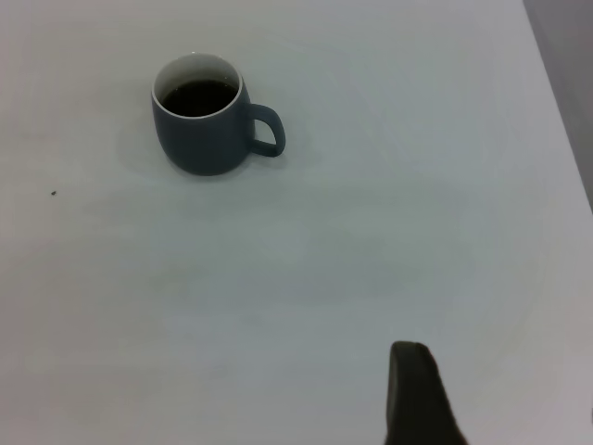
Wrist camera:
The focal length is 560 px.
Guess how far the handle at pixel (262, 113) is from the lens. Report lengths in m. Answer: 0.537 m
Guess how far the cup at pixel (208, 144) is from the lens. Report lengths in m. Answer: 0.514 m
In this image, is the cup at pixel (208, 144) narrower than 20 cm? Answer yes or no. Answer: yes
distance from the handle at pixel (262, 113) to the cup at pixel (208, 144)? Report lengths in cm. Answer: 6.2 cm
